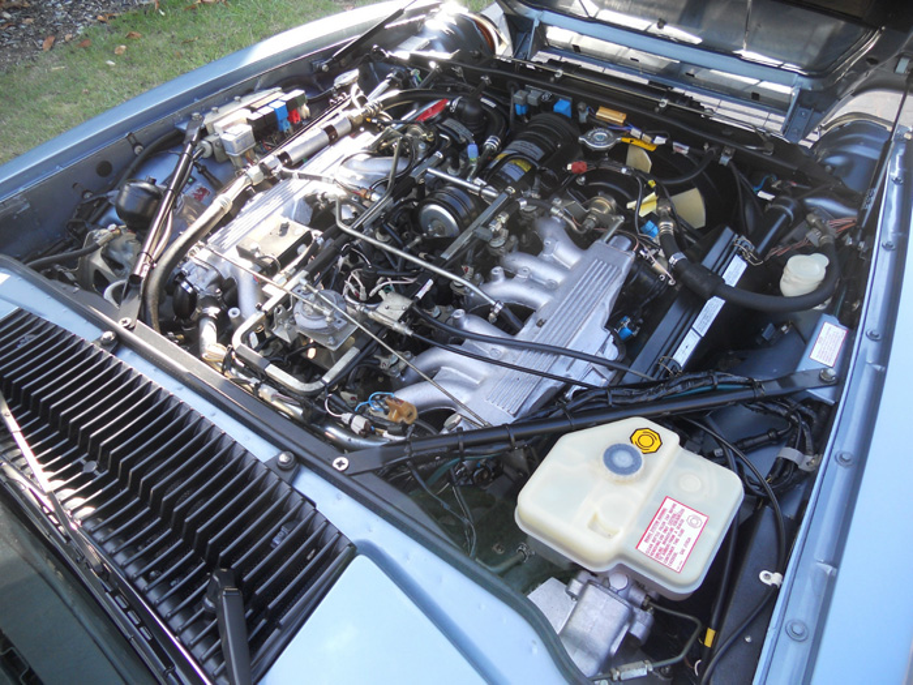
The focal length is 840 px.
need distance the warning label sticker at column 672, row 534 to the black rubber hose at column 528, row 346 approximately 26.9 cm
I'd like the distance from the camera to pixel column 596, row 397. approximately 90.6 cm
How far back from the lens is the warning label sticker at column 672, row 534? approximately 76.9 cm
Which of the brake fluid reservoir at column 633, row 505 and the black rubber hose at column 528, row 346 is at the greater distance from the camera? the black rubber hose
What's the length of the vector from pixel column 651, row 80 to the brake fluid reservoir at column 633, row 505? approximately 74.8 cm
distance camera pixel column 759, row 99 approximately 120.7 cm
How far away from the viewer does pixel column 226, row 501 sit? approximately 80.2 cm
